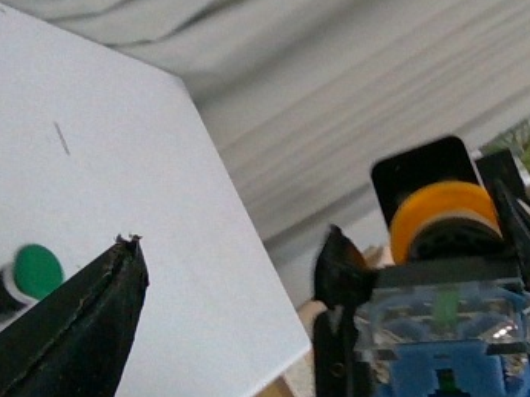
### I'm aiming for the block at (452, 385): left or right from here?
right

